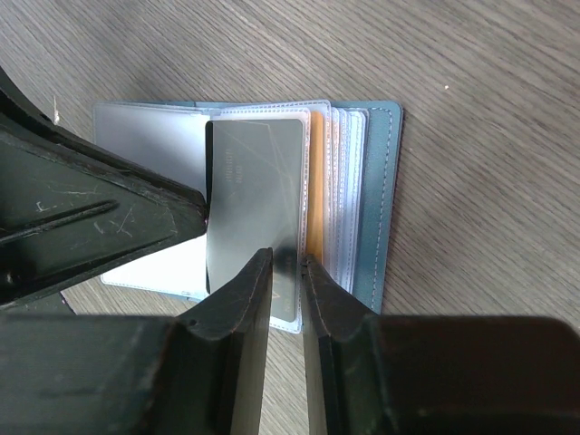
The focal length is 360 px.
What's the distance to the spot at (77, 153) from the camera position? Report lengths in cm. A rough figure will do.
Roughly 13 cm.
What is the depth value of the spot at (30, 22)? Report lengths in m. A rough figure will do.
0.24 m, roughly.
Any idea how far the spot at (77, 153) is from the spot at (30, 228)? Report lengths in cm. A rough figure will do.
That's roughly 3 cm.
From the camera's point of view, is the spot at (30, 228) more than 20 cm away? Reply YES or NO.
NO
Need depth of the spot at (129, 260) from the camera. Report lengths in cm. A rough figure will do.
Close to 14 cm.
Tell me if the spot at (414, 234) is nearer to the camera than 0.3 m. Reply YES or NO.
YES
